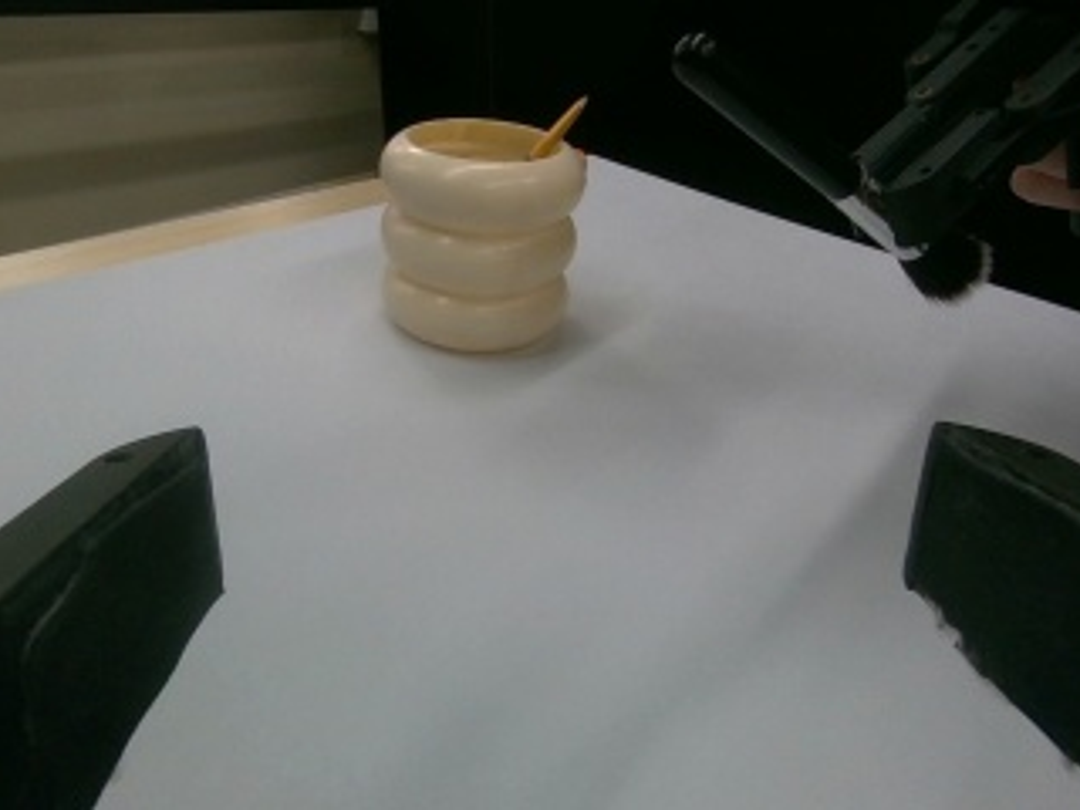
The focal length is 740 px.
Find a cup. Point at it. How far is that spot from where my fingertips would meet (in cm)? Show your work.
Where the fingertips would meet: pixel (551, 454), depth ≈ 11.4 cm
Cup: pixel (477, 221), depth ≈ 34.0 cm
Ahead = object depth − fingertip depth = 34.0 − 11.4 = 22.6 cm
Right of the fingertips ≈ -1.5 cm
Down from the fingertips ≈ -9.3 cm
Straight-line distance = √(ahead² + right² + down²) = √(22.6² + (-1.5)² + (-9.3)²) = 24.5 cm
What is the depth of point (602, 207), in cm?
59.1
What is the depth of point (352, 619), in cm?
23.9
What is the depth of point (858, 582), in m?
0.270
